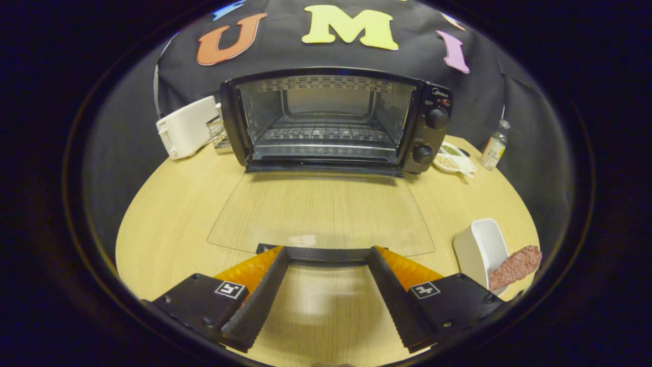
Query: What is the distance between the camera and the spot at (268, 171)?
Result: Roughly 267mm
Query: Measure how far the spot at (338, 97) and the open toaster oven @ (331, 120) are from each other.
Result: Roughly 75mm
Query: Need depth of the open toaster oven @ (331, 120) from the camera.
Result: Roughly 394mm
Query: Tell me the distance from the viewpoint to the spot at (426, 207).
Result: Roughly 237mm
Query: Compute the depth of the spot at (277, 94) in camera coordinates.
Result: Roughly 329mm
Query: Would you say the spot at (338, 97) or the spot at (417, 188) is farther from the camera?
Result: The spot at (338, 97)
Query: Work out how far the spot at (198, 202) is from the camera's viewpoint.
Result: Roughly 219mm
